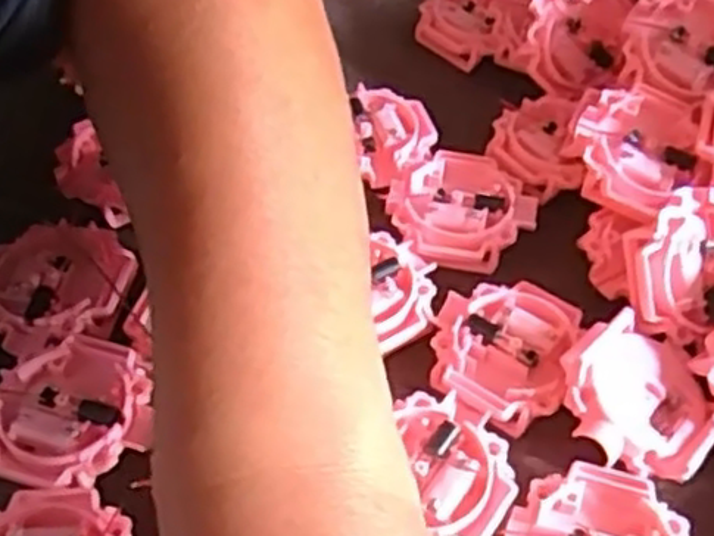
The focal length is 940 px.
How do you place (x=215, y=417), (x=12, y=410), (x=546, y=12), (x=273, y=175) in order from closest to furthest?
(x=215, y=417) → (x=273, y=175) → (x=12, y=410) → (x=546, y=12)

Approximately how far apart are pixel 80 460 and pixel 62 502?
0.046 ft

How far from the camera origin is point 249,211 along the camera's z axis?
0.776 ft

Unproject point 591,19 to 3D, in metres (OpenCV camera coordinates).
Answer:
(0.099, -0.105, 0.396)

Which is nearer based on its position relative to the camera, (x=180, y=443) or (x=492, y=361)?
(x=180, y=443)

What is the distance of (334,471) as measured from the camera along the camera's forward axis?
8.26 inches

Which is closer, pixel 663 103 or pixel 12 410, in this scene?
pixel 12 410

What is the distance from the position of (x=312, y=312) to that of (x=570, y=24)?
22.4cm

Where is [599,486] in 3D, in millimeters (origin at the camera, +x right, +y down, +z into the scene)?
(74, 66, 286)

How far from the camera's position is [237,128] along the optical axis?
244 millimetres

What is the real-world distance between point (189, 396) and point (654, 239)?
0.551 ft

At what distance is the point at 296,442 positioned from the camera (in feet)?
0.693

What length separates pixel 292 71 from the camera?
258 millimetres

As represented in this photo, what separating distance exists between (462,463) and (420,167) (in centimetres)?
13.0

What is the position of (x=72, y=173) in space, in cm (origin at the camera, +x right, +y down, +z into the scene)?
(-11.6, -3.9, 38.5)

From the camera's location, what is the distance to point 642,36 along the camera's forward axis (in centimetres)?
36.6

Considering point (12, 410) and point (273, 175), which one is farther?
point (12, 410)

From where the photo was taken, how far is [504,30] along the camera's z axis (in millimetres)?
414

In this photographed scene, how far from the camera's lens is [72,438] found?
28.7 centimetres

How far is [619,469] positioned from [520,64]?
0.190m

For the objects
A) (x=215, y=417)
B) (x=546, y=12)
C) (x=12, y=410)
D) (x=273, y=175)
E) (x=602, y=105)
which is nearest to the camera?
(x=215, y=417)

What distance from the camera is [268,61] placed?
0.835ft

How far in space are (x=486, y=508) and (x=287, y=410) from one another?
3.66 inches
